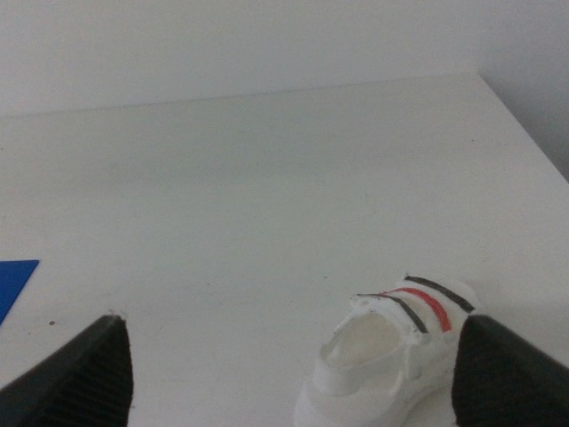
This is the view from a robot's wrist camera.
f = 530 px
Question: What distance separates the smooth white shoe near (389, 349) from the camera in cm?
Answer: approximately 24.1 centimeters

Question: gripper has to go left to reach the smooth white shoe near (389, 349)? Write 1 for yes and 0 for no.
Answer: 0

